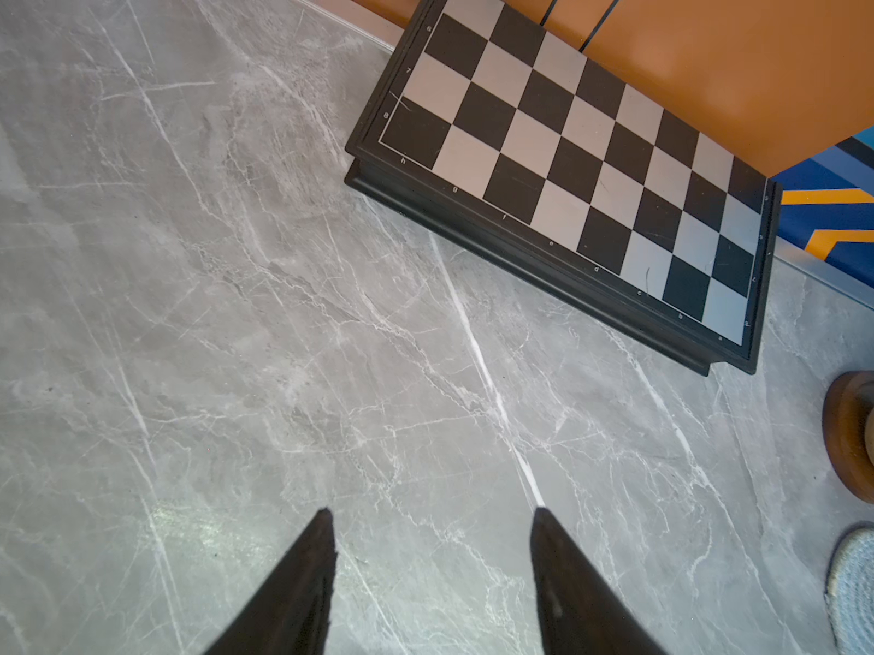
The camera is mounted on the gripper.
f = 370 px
Am I, at my fingertips, closer than 100 cm to the dark-brown wooden coaster seen at <844, 442>? Format: JSON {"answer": true}
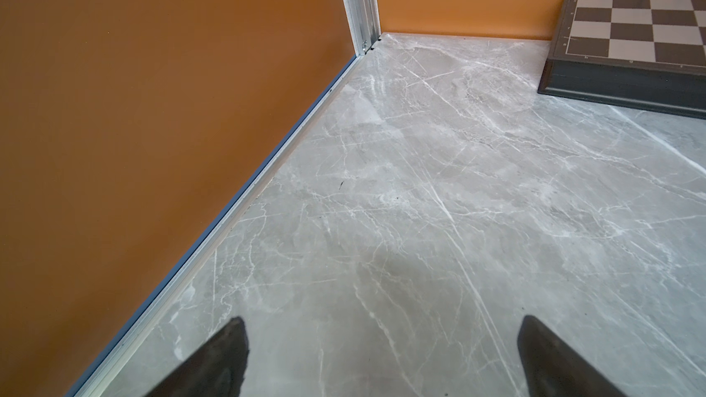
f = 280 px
Am I, at my fingertips, closer than 19 cm to the black-and-grey chequered board seen at <684, 32>? Format: JSON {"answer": false}
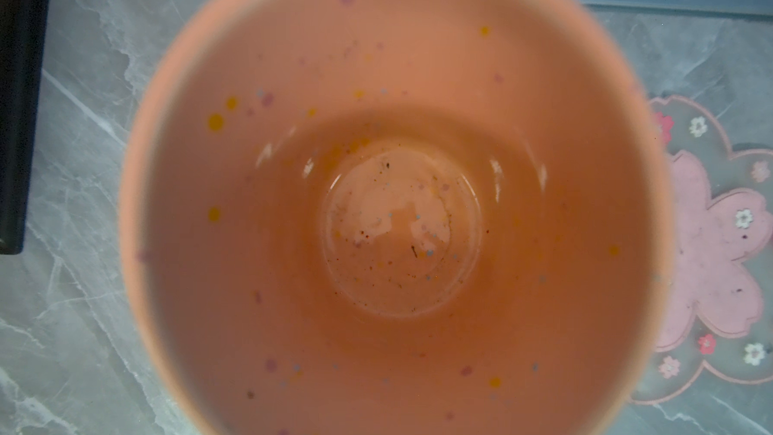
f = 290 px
Am I, at my fingertips, closer than 30 cm to the flower coaster seen at <717, 250>? Format: JSON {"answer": true}
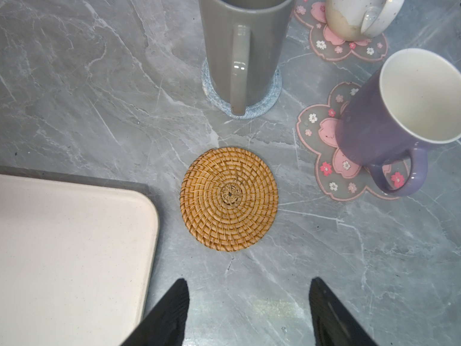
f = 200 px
Am I, at my fingertips, closer than 6 cm to the woven coaster seen at <229, 199>? Format: JSON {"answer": false}
